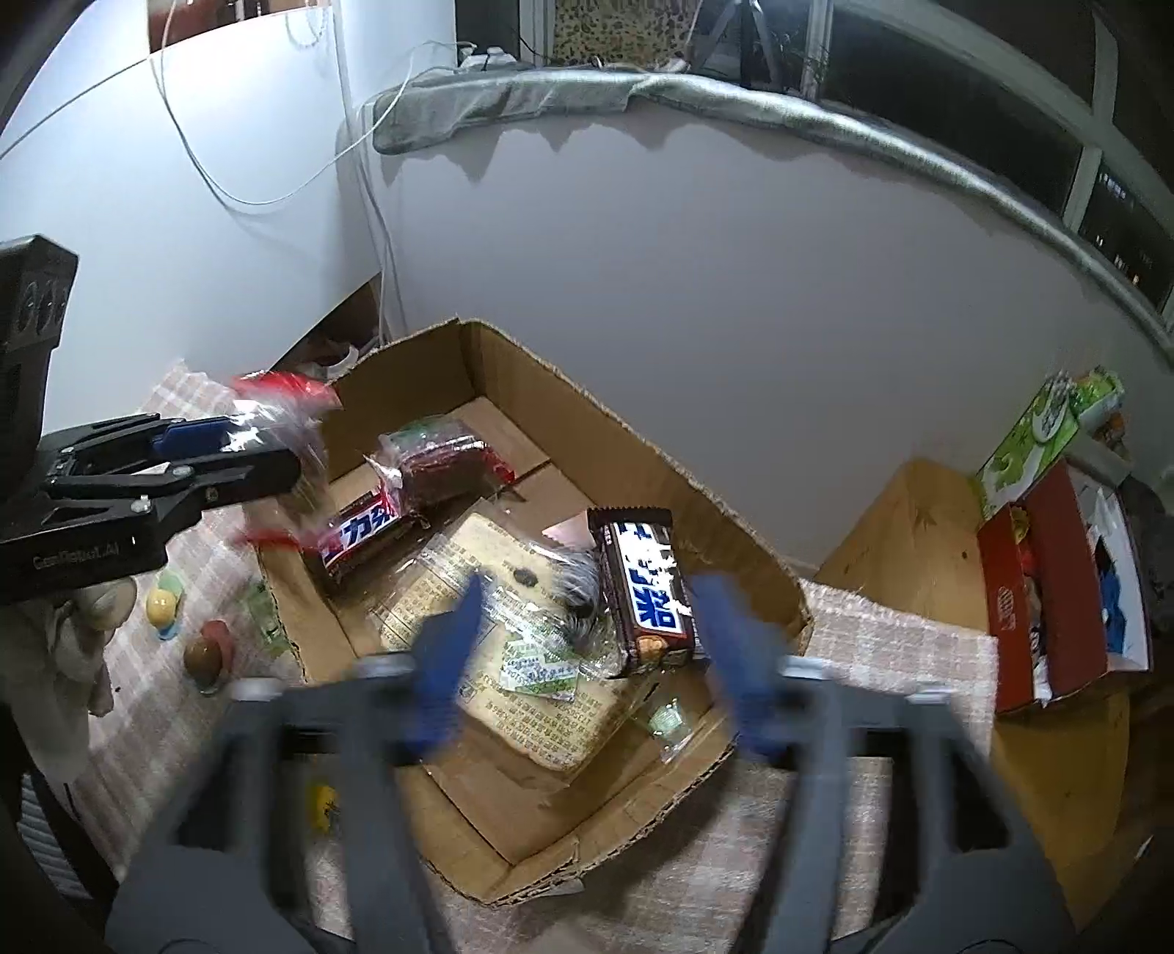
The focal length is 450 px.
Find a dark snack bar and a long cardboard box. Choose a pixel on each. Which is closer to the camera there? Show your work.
Dark snack bar: pixel (642, 581), depth ≈ 16.4 cm
Long cardboard box: pixel (503, 839), depth ≈ 14.2 cm
Compare the depths: 14.2 < 16.4
Closer: long cardboard box
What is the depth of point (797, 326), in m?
0.531
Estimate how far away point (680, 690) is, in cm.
18.4
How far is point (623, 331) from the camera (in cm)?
64.1
